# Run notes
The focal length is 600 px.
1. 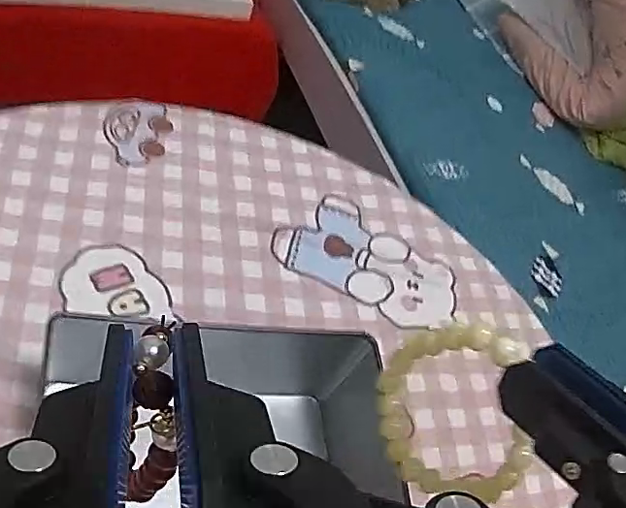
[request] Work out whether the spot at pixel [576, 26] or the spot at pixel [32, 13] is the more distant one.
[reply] spot at pixel [576, 26]
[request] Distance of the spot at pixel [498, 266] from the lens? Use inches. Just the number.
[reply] 36.7
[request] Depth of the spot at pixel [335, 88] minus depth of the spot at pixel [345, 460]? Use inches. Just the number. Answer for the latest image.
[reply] 36.0
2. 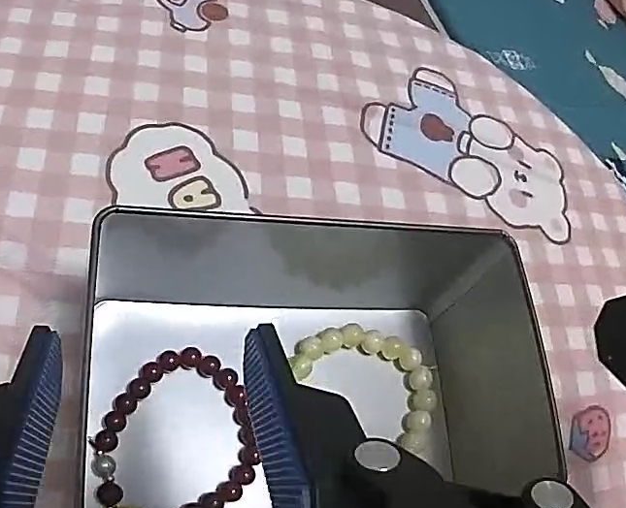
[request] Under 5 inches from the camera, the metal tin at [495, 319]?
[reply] No.
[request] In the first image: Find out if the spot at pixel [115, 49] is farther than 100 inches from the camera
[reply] No.
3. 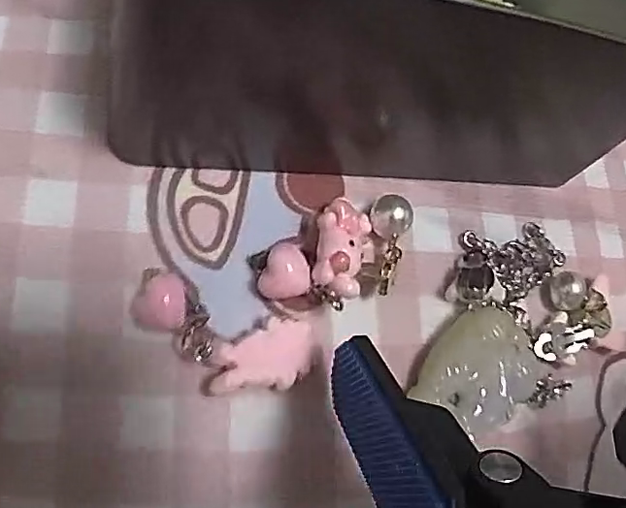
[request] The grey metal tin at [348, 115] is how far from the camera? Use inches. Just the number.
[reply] 5.0
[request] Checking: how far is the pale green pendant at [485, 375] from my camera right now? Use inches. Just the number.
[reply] 5.8
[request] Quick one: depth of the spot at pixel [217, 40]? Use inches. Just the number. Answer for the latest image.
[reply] 3.8
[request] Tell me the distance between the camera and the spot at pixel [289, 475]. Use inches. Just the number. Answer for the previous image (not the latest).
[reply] 3.5
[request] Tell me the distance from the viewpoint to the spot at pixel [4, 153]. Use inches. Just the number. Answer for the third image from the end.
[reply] 13.6
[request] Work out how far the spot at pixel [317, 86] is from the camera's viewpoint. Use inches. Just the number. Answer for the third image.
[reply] 4.6
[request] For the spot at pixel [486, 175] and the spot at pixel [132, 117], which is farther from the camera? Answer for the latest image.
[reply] spot at pixel [486, 175]
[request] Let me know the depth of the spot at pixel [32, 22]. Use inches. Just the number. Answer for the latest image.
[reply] 5.5
